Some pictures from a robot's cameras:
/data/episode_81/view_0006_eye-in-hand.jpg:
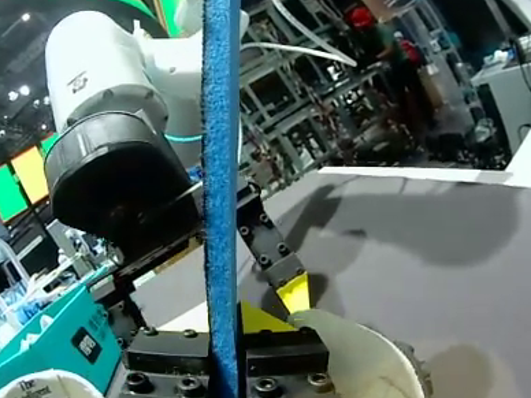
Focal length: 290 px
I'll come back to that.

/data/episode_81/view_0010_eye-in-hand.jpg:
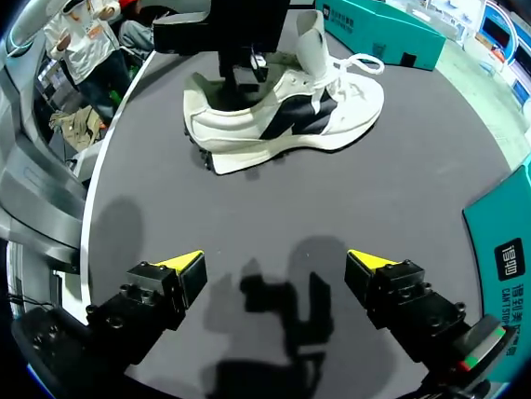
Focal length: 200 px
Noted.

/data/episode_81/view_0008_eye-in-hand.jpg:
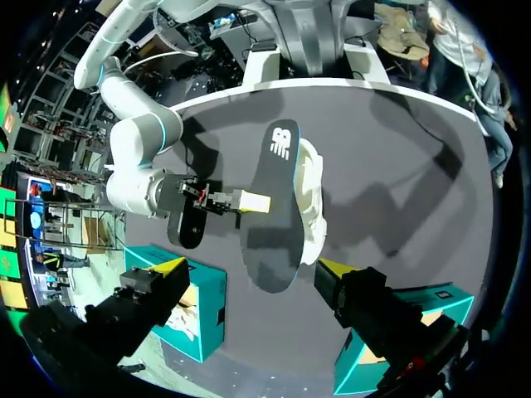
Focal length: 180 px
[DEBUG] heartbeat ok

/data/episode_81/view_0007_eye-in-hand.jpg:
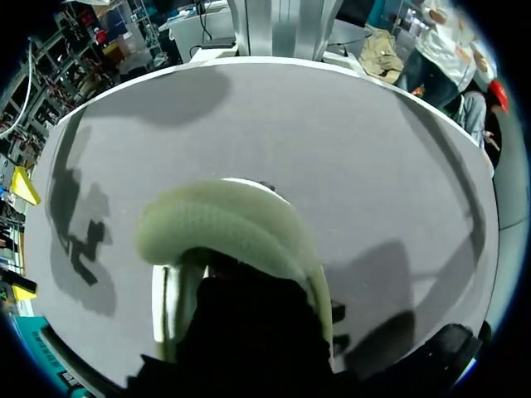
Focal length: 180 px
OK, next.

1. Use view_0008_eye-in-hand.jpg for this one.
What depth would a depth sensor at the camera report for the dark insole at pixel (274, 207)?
Approximately 0.23 m
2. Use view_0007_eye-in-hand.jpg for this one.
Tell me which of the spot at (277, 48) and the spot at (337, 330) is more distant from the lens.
The spot at (277, 48)
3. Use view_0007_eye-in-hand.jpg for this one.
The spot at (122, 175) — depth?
Approximately 0.17 m
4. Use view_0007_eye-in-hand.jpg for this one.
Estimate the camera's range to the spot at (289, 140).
Approximately 0.17 m
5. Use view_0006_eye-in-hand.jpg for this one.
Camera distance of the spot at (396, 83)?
Approximately 2.49 m
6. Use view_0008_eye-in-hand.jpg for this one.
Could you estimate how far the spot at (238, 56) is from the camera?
Approximately 1.00 m
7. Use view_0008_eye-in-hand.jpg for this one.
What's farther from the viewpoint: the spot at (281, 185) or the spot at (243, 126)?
The spot at (243, 126)
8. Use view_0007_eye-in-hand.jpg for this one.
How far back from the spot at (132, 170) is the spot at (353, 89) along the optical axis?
Approximately 0.04 m
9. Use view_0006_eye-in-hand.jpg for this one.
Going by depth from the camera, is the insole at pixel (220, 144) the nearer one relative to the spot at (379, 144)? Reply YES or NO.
YES
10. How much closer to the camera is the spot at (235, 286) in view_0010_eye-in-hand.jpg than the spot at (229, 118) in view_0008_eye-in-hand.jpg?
0.36 m
